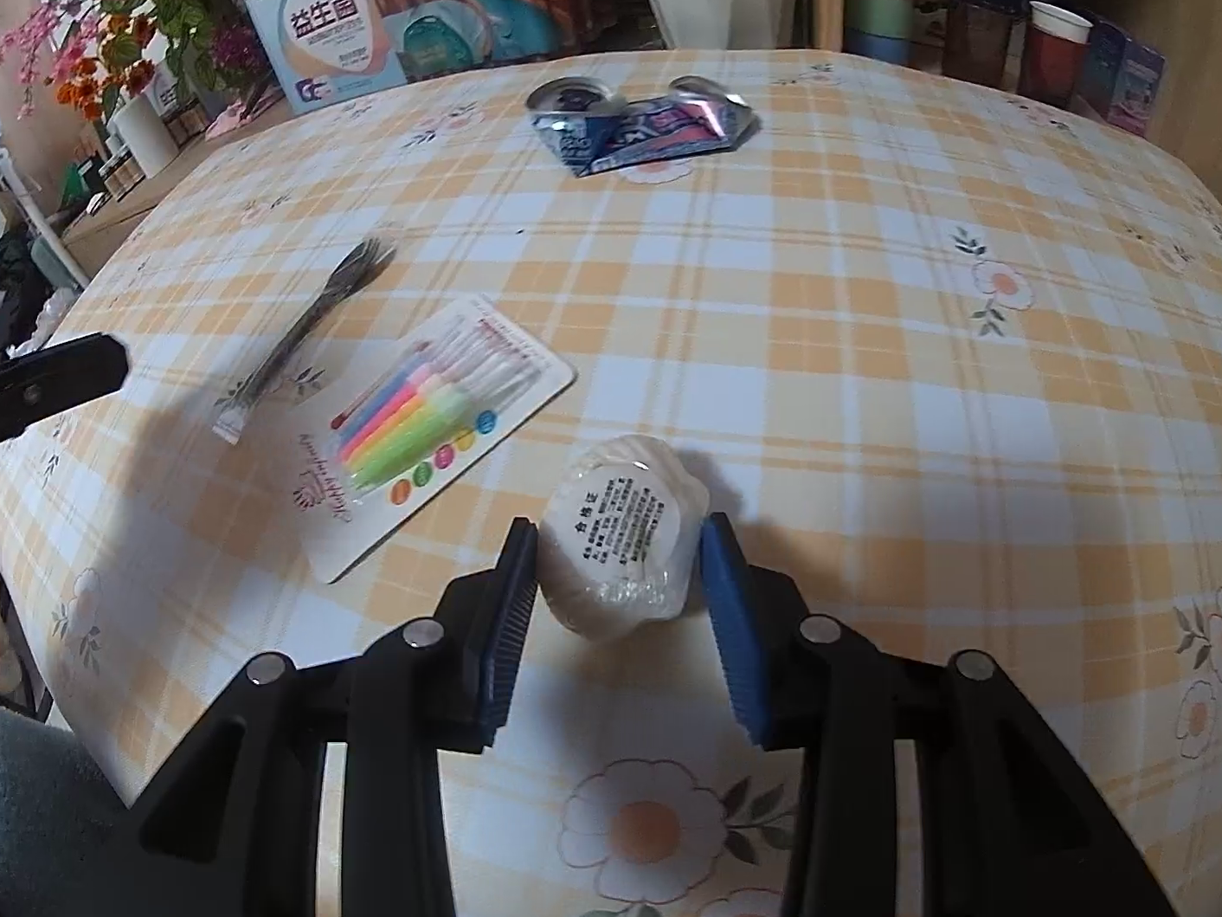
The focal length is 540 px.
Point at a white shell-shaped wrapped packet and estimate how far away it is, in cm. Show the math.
Location: (620, 488)
Opposite edges: (607, 641), (638, 433)
Size in the image = sqrt((638 - 607)^2 + (641 - 433)^2) = 210 px
Real size: about 5.2 cm
Depth = focal length * real size / size in the image = 540 * 5.2 / 210 = 13.4 cm
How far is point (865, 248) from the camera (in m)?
0.198
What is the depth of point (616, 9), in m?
0.498
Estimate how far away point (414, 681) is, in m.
0.064
